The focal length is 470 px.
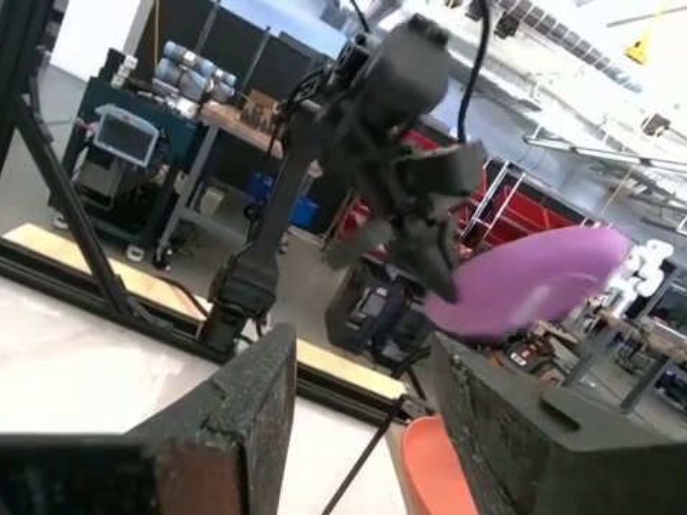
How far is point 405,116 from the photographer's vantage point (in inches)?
14.48

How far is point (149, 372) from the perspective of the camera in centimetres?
55.9

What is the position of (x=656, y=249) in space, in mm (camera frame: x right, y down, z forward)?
(2014, -50, 3112)

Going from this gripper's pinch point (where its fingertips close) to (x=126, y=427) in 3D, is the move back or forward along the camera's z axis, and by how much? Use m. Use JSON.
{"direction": "forward", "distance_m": 0.358}

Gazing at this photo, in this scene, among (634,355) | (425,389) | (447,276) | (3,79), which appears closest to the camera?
(447,276)

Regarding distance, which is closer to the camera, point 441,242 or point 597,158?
point 441,242

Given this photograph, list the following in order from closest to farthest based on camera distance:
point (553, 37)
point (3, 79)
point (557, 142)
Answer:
point (3, 79), point (553, 37), point (557, 142)

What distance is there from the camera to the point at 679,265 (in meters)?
4.820

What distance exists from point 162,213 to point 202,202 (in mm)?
406

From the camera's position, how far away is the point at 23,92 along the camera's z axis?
1.676 feet

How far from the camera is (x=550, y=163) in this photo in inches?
192.01

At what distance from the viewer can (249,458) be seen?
0.065 m

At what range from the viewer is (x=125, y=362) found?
21.72 inches

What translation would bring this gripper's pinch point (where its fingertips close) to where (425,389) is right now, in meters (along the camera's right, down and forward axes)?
(0.521, 0.835, 2.910)

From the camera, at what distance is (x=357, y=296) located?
2.961 m

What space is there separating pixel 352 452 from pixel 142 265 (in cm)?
225.8

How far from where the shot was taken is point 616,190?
191.88 inches

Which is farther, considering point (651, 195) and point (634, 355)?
point (651, 195)

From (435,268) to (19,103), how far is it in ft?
1.658

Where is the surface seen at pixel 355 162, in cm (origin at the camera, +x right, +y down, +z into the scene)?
(1.0, -8.5, 41.8)

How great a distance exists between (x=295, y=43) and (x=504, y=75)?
6.656ft

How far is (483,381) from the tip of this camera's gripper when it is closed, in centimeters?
3.7

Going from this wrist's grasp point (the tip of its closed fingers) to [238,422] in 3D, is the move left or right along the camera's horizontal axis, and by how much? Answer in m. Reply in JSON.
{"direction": "left", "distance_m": 0.018}

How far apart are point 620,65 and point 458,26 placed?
1.384 metres

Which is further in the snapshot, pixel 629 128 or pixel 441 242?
pixel 629 128

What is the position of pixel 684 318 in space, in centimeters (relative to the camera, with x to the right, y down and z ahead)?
(336.5, 60.3, 477.4)

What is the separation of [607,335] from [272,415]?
3.655 meters
